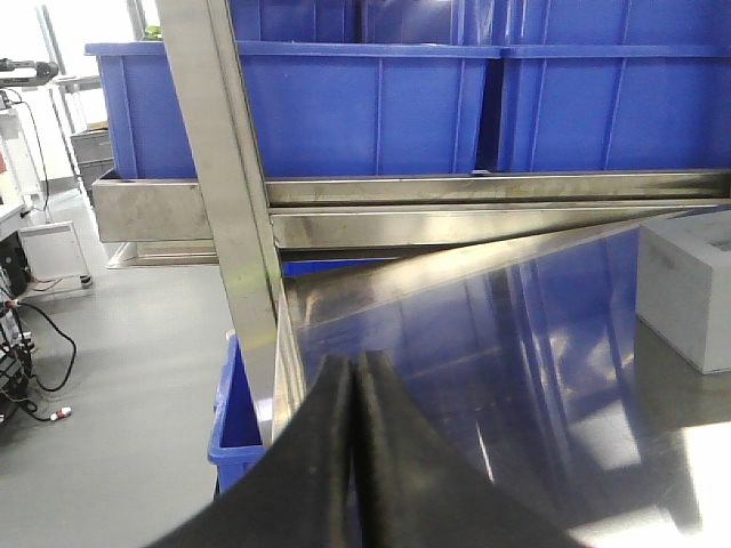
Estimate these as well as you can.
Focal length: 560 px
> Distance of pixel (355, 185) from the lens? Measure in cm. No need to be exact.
66
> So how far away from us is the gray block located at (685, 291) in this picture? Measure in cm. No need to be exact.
39
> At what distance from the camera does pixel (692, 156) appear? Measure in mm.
741
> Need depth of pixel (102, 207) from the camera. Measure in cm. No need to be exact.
65
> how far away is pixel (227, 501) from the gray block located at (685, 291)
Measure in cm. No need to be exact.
40
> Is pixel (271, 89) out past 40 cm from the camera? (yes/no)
yes
